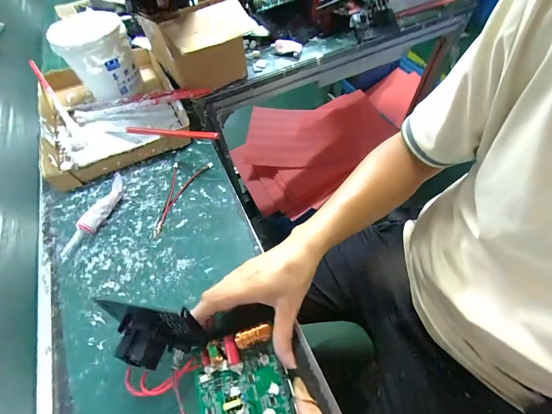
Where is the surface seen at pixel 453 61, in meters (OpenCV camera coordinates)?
(0.509, -0.415, 0.769)

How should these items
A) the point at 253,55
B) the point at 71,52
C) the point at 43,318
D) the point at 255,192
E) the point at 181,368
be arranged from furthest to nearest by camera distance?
the point at 255,192
the point at 253,55
the point at 71,52
the point at 43,318
the point at 181,368

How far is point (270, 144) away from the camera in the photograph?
104.2cm

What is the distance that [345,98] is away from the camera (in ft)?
3.567

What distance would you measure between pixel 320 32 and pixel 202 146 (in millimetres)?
404

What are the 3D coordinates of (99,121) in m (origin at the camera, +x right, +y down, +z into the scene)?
(-0.350, -0.169, 0.533)

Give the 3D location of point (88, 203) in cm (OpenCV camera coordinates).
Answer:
(-29.7, -0.5, 42.6)

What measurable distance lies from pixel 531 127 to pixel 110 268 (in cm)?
48.2

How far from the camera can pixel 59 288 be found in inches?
13.94

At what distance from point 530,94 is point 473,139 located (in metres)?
0.073

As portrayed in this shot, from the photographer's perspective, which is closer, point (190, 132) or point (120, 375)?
point (120, 375)

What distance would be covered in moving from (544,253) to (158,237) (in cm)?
43.3

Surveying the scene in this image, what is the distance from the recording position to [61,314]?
0.337 m

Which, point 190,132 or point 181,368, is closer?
point 181,368

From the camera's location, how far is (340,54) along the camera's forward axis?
59.6 centimetres

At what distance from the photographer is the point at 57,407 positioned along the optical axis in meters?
0.284

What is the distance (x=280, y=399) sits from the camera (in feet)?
0.902

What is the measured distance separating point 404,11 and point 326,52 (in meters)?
0.202

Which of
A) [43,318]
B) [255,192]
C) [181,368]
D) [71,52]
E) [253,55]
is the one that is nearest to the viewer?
[181,368]

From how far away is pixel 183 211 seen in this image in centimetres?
40.5

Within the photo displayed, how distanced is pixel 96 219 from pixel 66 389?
0.204 meters

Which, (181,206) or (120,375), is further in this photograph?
(181,206)

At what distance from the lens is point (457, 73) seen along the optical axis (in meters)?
0.315
